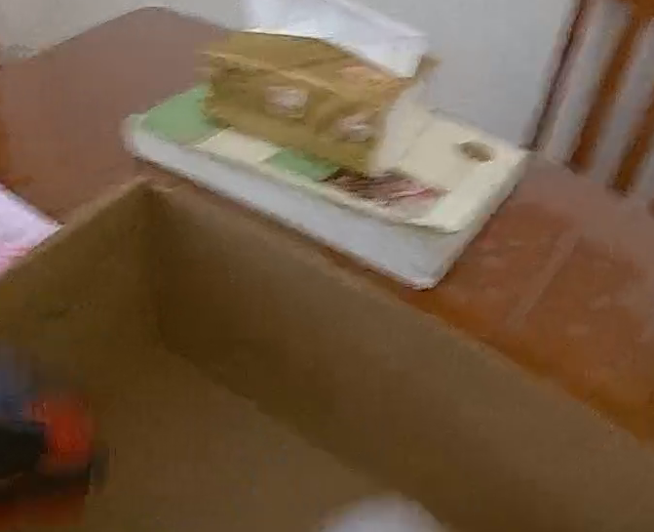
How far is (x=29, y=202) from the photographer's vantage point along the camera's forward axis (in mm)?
449

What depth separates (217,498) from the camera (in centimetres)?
30.7

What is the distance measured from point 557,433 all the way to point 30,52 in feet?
7.075

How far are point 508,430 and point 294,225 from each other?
0.234 meters

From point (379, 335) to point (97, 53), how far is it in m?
0.465

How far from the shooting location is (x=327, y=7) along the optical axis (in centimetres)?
45.9

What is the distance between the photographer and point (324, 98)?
0.443m

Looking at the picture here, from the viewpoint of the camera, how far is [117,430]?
32.6 cm

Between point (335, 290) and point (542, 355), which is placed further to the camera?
point (542, 355)

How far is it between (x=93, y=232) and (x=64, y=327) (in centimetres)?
4.3

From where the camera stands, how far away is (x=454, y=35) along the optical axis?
1264 millimetres

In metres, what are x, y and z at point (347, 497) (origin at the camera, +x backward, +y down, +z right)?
(-0.314, 0.103, 0.009)

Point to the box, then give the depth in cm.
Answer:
(365,354), 27.9 cm

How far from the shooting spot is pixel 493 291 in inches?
17.26

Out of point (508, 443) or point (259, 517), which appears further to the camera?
point (259, 517)

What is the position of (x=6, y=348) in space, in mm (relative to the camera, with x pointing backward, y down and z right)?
(-264, 29, -126)

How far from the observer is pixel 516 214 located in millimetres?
501

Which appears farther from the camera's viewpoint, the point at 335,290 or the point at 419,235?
the point at 419,235
